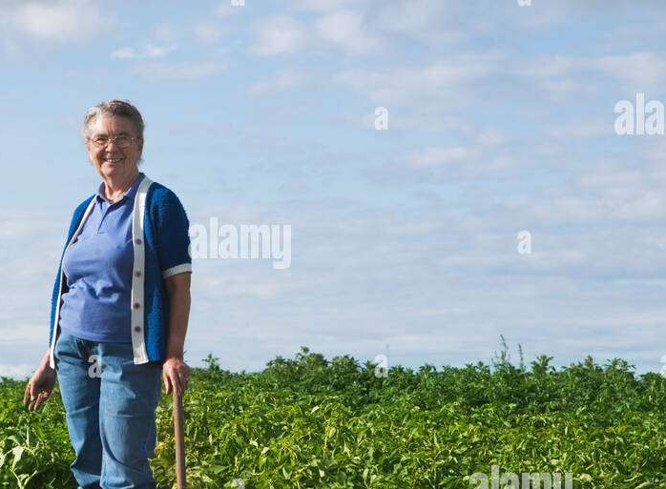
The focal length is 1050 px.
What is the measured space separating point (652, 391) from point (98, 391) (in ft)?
21.7

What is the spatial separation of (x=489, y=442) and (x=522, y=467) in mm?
1143

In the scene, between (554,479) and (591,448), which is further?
(591,448)

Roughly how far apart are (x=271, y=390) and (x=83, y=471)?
5.37m

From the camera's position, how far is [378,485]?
5.63m

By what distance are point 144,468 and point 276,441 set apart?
1839 mm

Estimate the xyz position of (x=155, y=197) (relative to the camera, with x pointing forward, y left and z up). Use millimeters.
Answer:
(5171, 886, 233)

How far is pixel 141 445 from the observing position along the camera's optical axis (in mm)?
5010

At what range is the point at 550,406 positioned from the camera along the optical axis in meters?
10.2

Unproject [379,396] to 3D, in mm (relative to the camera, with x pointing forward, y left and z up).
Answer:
(11273, -492, -1630)

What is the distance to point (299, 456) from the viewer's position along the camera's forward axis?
6.44m

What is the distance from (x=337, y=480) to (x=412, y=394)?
511cm

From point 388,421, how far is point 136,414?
3.49 m

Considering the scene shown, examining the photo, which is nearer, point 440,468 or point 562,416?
point 440,468

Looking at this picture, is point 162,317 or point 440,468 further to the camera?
point 440,468

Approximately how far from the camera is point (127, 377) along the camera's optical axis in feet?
16.4

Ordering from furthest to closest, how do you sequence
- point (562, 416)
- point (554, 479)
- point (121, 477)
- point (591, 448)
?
point (562, 416), point (591, 448), point (554, 479), point (121, 477)

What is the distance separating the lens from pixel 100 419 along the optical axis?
5070mm

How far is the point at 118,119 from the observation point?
203 inches

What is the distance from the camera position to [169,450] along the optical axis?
7113mm

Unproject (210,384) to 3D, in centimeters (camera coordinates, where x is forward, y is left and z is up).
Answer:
(1163, 137, -157)

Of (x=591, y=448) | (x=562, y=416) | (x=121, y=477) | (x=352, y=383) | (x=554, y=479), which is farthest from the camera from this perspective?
(x=352, y=383)

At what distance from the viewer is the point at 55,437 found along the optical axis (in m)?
6.08
